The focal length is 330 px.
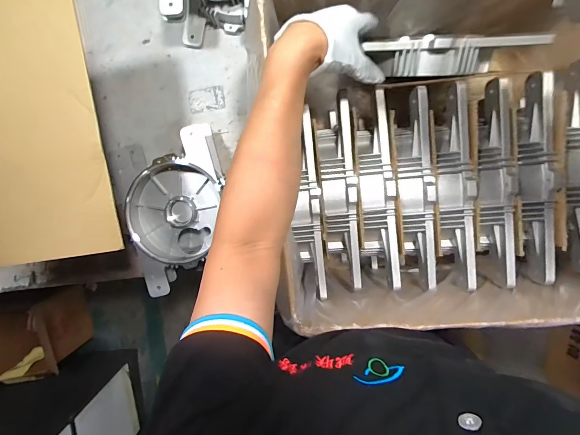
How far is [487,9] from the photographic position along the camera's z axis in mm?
532

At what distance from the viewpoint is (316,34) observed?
1.028 ft

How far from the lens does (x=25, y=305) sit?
1196mm

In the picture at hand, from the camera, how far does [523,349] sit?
4.988 ft

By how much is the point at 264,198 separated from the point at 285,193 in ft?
0.104

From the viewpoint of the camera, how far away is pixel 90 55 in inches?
24.55

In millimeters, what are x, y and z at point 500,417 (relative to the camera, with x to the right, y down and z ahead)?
(128, 123, 216)

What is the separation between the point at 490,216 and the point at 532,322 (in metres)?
0.141

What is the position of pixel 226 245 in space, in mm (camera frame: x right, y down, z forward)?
(-61, 26, 309)

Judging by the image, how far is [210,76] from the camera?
637 mm

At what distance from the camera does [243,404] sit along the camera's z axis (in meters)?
0.219

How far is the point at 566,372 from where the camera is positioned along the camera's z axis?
1264mm

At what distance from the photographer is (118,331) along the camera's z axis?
4.521ft

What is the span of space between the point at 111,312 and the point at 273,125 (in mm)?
1395

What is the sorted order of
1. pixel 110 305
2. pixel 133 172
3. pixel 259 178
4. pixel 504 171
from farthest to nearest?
pixel 110 305 → pixel 133 172 → pixel 504 171 → pixel 259 178

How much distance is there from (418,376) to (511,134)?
0.344 m

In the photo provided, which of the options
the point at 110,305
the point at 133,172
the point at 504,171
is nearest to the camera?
the point at 504,171

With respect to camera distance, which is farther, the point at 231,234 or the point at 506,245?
the point at 506,245

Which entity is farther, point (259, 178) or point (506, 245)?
point (506, 245)

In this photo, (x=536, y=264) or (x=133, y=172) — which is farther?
(x=133, y=172)

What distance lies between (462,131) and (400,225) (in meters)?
0.141

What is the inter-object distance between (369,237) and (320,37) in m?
0.277

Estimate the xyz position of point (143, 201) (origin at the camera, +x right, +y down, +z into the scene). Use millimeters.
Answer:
(-279, -31, 602)
